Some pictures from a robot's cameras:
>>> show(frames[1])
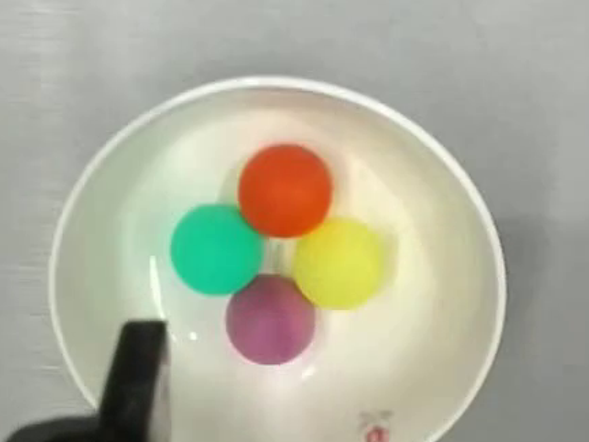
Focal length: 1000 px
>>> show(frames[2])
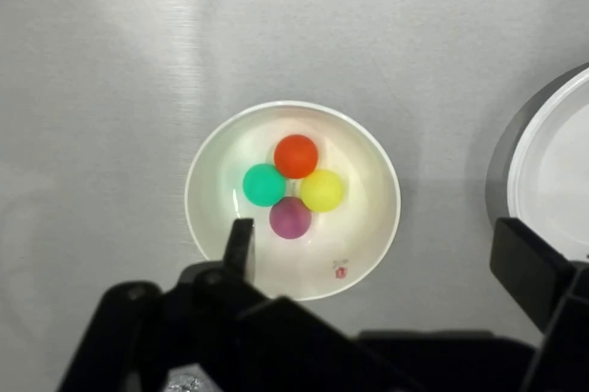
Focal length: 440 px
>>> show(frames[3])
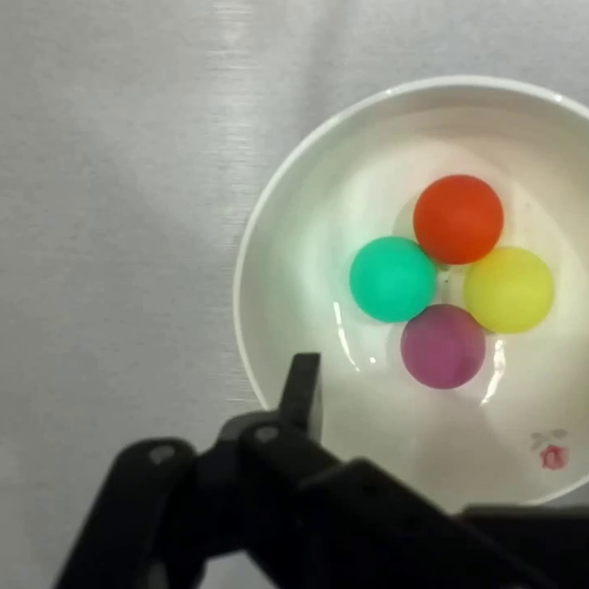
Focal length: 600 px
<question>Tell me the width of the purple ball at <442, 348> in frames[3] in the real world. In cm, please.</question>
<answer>4 centimeters</answer>
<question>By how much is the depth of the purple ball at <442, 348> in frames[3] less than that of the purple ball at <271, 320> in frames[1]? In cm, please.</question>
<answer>16 centimeters</answer>
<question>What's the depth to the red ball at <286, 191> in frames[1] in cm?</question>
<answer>40 centimeters</answer>
